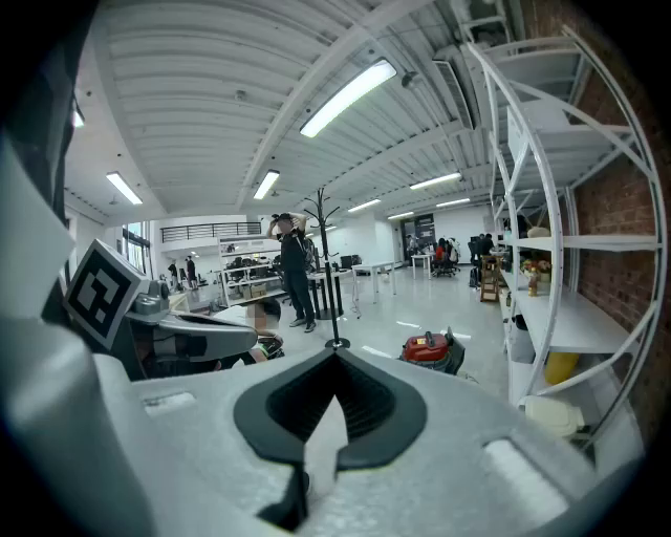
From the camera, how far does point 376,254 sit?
506.2 centimetres

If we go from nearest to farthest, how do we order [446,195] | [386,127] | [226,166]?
[386,127] < [226,166] < [446,195]

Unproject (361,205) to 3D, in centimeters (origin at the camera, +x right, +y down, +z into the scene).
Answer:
(74.8, -199.2, 457.6)

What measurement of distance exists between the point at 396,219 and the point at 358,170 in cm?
284.0

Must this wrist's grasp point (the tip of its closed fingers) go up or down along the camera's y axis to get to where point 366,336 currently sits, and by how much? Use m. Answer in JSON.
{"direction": "down", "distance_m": 0.760}

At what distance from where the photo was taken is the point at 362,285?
184.16 inches

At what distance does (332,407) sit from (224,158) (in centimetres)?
353.9

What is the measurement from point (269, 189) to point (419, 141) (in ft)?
10.790

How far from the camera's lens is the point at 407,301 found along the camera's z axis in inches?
113.70

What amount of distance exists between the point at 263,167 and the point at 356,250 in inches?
145.89

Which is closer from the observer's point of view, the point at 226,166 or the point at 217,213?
the point at 226,166

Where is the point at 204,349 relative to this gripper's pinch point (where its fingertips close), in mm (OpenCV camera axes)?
(-119, 23, 10)

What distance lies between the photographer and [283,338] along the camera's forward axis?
1.992 metres

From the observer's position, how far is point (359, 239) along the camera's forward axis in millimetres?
5279

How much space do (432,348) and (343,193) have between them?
4561 millimetres

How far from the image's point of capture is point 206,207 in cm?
329.1

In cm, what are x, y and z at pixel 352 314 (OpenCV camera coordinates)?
(27.6, 74.3, 263.1)

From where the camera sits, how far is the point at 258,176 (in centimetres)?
280.1

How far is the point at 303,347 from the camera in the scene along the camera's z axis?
174.4 centimetres

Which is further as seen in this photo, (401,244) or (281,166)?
(401,244)

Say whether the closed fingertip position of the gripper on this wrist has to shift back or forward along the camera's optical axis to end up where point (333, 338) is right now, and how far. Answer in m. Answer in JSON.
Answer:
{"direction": "forward", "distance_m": 1.792}

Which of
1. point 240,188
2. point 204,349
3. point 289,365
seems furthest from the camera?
point 240,188

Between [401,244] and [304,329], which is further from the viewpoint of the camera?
[401,244]

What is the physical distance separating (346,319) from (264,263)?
9.559 feet

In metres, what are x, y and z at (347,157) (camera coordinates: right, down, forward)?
(0.211, -2.168, 2.665)

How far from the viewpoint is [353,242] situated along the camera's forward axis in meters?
5.358

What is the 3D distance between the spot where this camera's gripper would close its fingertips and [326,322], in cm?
242.9
